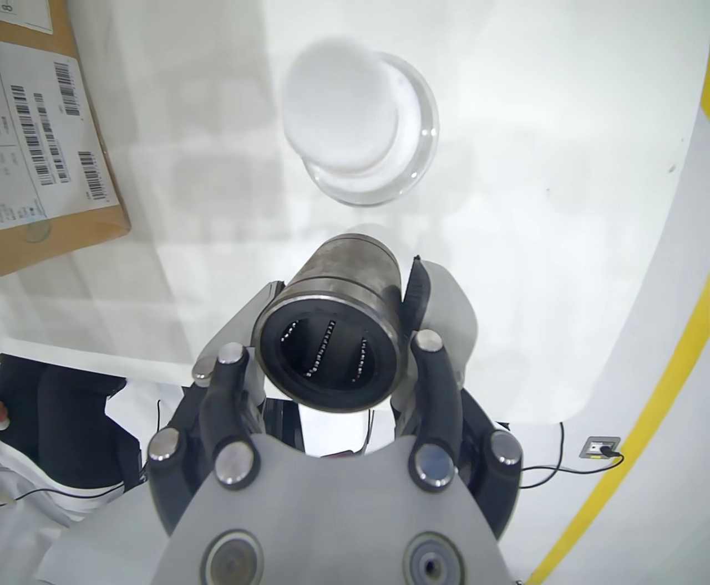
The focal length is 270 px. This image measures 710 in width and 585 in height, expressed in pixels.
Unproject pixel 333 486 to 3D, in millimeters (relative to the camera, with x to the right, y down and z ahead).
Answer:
(-3, 44, 55)

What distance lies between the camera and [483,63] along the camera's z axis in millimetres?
129

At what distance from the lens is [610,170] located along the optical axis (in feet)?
0.447

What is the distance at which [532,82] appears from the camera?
5.03 inches

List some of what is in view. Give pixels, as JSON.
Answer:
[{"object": "dark metal bearing cylinder", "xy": [333, 332]}, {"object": "white lid", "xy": [359, 139]}]

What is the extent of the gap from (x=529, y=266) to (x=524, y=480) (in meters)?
1.370

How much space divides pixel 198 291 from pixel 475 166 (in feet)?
0.749

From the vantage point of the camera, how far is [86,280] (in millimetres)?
246

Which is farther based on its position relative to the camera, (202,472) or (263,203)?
(263,203)

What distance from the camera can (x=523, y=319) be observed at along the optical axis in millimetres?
183

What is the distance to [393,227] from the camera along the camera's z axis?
0.174 m

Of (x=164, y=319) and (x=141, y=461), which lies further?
(x=141, y=461)

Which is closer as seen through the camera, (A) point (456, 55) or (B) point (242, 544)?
(B) point (242, 544)

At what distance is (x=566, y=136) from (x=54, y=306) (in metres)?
0.477

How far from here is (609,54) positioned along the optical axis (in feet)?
0.377

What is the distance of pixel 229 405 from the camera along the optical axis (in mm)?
74

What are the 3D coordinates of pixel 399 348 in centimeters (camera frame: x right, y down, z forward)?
(1.7, 2.2, 8.6)

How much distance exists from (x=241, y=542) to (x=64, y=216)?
0.216 m
